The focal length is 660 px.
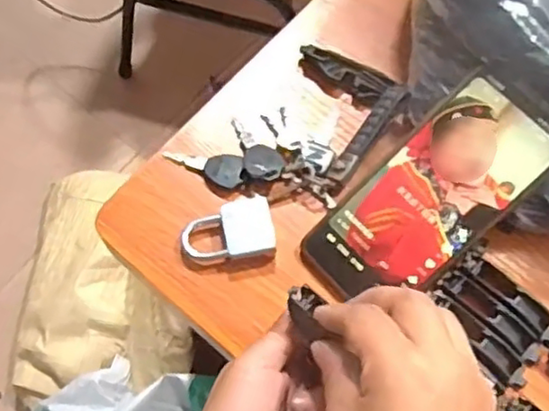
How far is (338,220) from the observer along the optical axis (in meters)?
0.443

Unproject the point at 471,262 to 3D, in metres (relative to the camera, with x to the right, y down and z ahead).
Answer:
(0.130, 0.038, 0.450)

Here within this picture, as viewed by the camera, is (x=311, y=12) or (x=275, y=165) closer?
(x=275, y=165)

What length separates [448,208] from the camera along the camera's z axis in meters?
0.430

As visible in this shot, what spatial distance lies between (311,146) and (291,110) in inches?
1.32

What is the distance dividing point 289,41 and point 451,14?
0.400 feet

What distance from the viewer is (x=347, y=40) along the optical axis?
526 mm

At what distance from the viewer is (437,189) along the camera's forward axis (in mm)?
433

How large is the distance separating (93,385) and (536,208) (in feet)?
2.027

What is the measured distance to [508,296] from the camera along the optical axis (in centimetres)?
43.8

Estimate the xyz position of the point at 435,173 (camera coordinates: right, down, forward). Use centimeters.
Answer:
(10.2, -2.0, 43.4)

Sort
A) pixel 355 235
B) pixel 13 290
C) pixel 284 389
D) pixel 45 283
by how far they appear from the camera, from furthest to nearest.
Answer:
pixel 13 290
pixel 45 283
pixel 355 235
pixel 284 389

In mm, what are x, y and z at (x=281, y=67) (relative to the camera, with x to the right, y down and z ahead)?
(4, -103, 509)

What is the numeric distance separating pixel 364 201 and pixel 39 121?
0.905 m

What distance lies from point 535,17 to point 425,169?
10.7 cm

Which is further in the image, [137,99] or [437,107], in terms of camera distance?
[137,99]

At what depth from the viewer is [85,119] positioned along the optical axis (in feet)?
3.858

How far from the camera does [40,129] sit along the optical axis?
1186 millimetres

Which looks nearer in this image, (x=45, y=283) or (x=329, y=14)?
(x=329, y=14)

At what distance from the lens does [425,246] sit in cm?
42.9

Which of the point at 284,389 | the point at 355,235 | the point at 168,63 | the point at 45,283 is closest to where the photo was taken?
the point at 284,389

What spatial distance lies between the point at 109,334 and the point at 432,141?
2.056ft

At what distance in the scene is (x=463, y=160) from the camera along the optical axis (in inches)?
17.00
